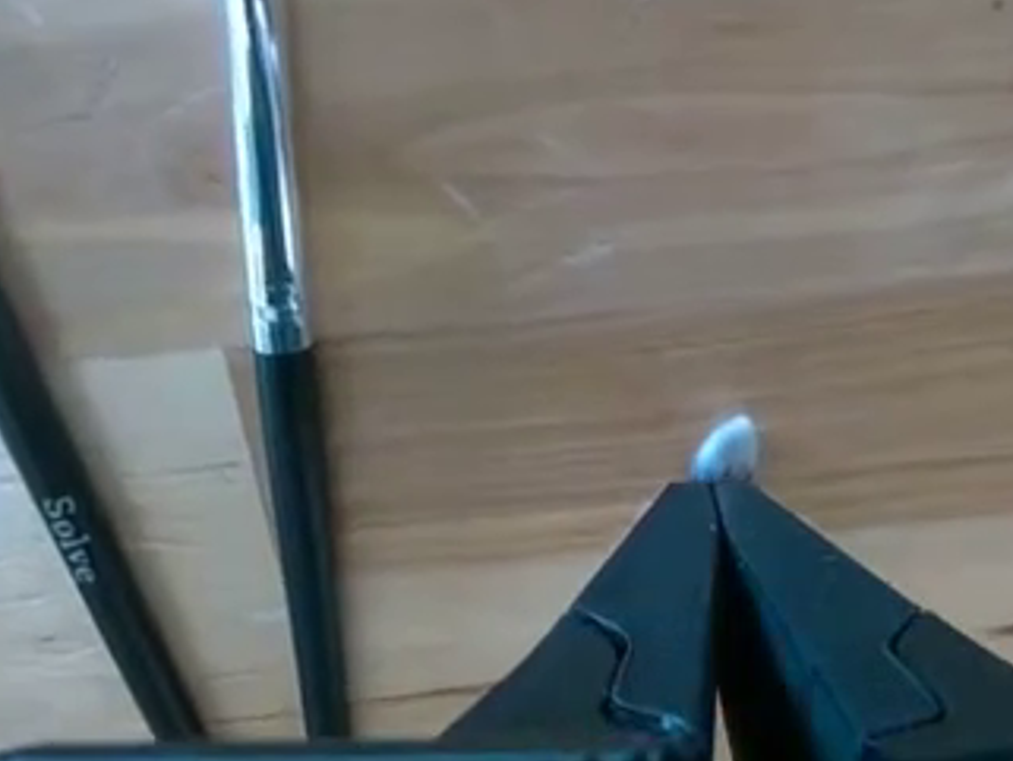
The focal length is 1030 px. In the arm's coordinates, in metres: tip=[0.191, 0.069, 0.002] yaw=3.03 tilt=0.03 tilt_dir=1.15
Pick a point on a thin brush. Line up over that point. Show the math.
Thin brush: pixel (727, 446)
Spot straight below the gripper: (715, 453)
Error right in the picture ≈ 0.001 m
Error up in the picture ≈ 0.000 m
Picture right, in the arm's axes = (cos(yaw), sin(yaw)) = (cos(3.03), sin(3.03)) = (-0.994, 0.111)
Picture up, in the arm's axes = (-sin(yaw), cos(yaw)) = (-0.111, -0.994)
Move = error right × picture right + error up × picture up = 0.001 × (-0.994, 0.111) + 0.000 × (-0.111, -0.994) = (-0.001, 0.000) m
Goal = tip + move = (0.191, 0.069) + (-0.001, 0.000) = (0.190, 0.069) m
Length of the move = √((-0.001)² + 0.000²) = 0.001 m
Lined up to begin with (within 0.02 m)? 0.001 < 0.02, so yes
